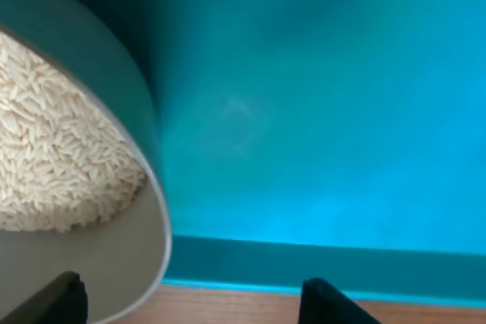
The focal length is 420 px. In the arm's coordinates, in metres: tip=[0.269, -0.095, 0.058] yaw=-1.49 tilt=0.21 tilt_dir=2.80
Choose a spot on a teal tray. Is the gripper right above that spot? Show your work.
Teal tray: at (368, 47)
Where the gripper would land: (208, 133)
Error right in the image ≈ 0.045 m
Error up in the image ≈ 0.034 m
Image right, in the arm's axes = (cos(yaw), sin(yaw)) = (cos(-1.49), sin(-1.49)) = (0.081, -0.997)
Image up, in the arm's axes = (-sin(yaw), cos(yaw)) = (0.997, 0.081)
Move = error right × image right + error up × image up = 0.045 × (0.081, -0.997) + 0.034 × (0.997, 0.081) = (0.038, -0.042) m
Goal = tip + move = (0.269, -0.095) + (0.038, -0.042) = (0.307, -0.137) m
Distance to move = √(0.038² + (-0.042)²) = 0.057 m
Lined up (within 0.02 m)? 0.057 ≥ 0.02, so no
